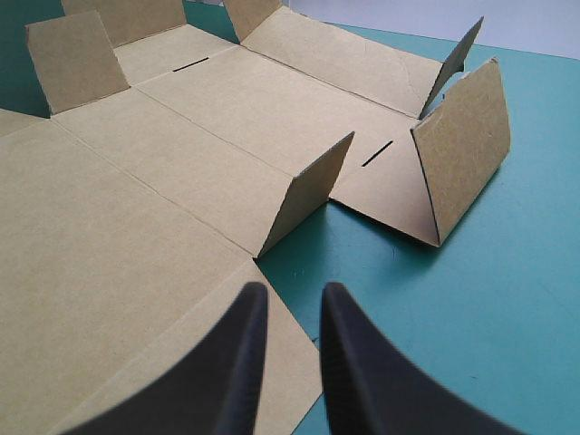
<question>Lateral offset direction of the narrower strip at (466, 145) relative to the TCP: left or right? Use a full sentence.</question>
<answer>With respect to the fingers, the narrower strip at (466, 145) is located on the right.</answer>
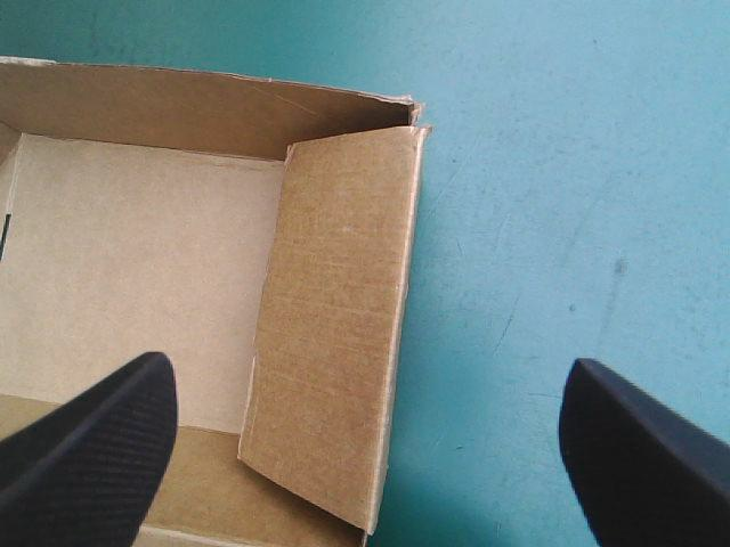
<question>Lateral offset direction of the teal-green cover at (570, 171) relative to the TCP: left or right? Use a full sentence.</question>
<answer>With respect to the fingers, the teal-green cover at (570, 171) is located on the right.</answer>
